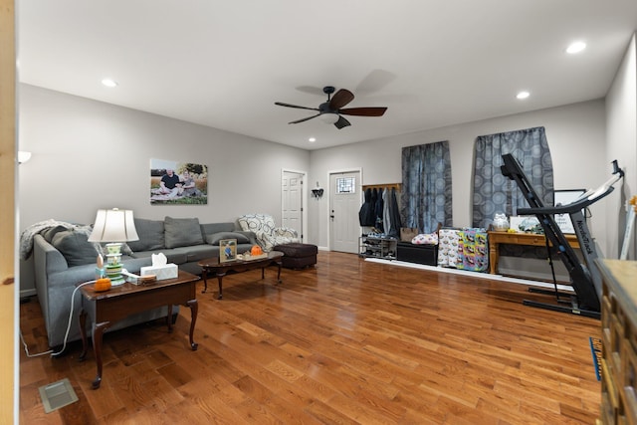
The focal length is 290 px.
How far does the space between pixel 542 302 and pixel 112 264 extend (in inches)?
176

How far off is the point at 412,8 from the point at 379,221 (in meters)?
4.52

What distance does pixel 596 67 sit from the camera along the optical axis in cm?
321

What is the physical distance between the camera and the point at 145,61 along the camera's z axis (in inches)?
121

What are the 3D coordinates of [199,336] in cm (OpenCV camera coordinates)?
(-104, 109, 251)

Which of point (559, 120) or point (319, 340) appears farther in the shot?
point (559, 120)

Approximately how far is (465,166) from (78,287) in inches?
224

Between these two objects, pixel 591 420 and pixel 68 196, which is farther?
pixel 68 196

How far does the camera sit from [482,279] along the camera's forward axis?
452 centimetres

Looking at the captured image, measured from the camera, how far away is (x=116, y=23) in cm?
246

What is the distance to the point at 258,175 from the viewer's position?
648 cm

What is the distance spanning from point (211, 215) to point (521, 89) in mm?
5379

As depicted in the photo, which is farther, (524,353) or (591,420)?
(524,353)

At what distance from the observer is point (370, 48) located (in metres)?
2.83

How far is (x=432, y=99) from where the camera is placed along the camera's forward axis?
13.6ft

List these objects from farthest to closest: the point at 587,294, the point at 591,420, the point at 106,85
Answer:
the point at 106,85, the point at 587,294, the point at 591,420

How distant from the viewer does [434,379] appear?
190 cm

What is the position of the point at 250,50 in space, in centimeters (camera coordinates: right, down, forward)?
(-69, -164, 288)

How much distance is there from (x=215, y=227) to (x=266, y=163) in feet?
6.59

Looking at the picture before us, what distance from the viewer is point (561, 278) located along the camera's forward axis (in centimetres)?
442

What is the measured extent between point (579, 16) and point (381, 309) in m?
3.18

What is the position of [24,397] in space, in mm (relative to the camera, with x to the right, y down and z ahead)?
(-1757, 1106, 1709)

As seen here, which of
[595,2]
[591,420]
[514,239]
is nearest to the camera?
[591,420]
